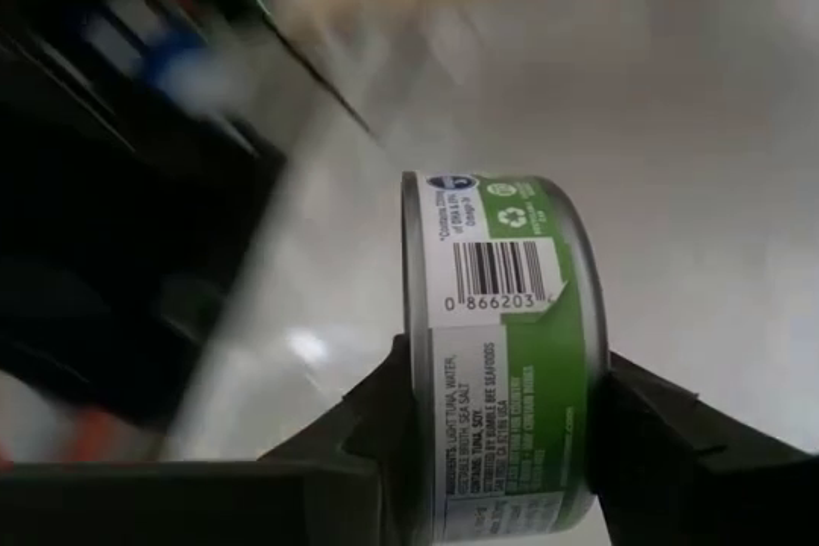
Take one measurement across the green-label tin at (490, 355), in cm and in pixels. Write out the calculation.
True size ≈ 3.3 cm
Edge pixels: (409, 358), (605, 351)
Size in the image = √((605 − 409)² + (358 − 351)²) = 196 px
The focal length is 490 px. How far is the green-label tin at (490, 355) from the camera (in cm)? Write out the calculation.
Distance from the camera = focal length × true size ÷ size in the image = 490 × 3.3 ÷ 196 = 8.2 cm
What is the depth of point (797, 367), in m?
0.26
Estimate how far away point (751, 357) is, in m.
0.27
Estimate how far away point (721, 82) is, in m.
0.35
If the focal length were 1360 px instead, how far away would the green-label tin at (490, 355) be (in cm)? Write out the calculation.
Distance from the camera = focal length × true size ÷ size in the image = 1360 × 3.3 ÷ 196 = 22.9 cm
